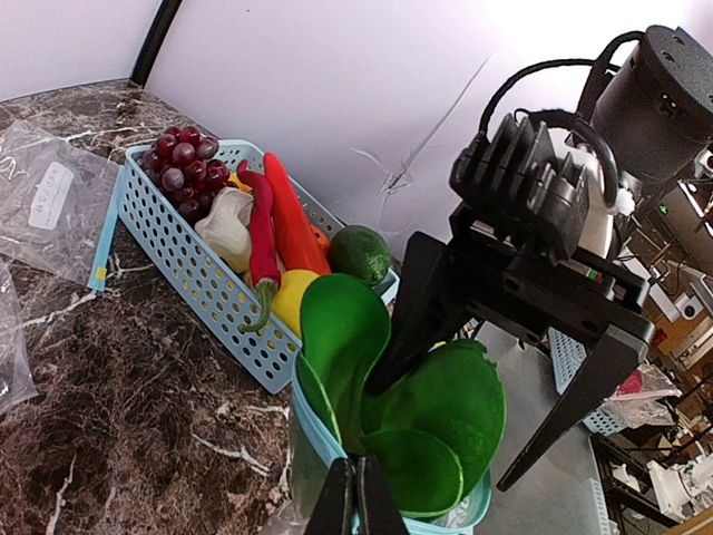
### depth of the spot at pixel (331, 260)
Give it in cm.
Approximately 42 cm.

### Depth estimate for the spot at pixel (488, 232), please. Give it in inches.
Roughly 7 in from the viewpoint.

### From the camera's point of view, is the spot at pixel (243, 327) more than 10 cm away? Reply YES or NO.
YES

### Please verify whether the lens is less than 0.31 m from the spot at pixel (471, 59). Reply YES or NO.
NO

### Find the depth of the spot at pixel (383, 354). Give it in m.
It's about 0.17 m away.

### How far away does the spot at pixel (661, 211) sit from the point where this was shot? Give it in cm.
56 cm from the camera.

